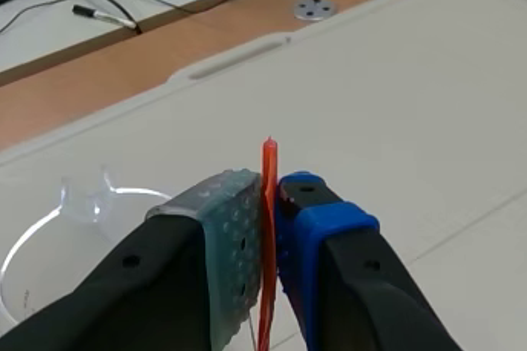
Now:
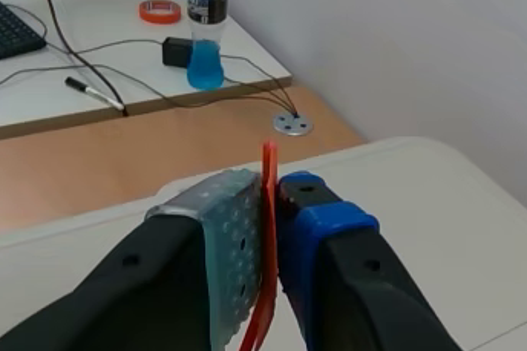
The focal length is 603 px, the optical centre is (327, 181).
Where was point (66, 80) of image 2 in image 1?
[73, 9]
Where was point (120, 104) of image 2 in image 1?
[131, 23]
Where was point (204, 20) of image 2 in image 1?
out of view
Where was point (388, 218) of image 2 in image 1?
[420, 64]
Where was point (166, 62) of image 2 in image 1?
out of view
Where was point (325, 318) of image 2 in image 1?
on the gripper
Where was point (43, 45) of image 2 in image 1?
out of view
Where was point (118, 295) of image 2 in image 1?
on the gripper
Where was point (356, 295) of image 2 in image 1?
on the gripper
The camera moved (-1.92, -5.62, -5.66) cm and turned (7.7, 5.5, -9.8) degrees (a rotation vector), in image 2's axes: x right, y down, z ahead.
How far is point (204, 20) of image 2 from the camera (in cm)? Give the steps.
In image 1: out of view, so can't triangulate
Depth by eye ~ 104.2 cm
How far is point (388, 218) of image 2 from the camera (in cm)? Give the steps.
In image 1: (420, 64)
Lens distortion: small
Corrected for the turn = (420, 64) rotated by (-7.7, -5.5, 9.8) degrees = (372, 159)
Parallax in y = 159 - 218 = -59 px
Pixels from centre = 159 - 181 = -22 px
Depth = (focal length * move down - pixels from centre * move ahead) / parallax = (603 * (-5.62) - (-22) * (-5.66)) / (-59) = (-3388.86 - 124.52) / (-59) = -3513.38 / (-59) = 59.5 cm
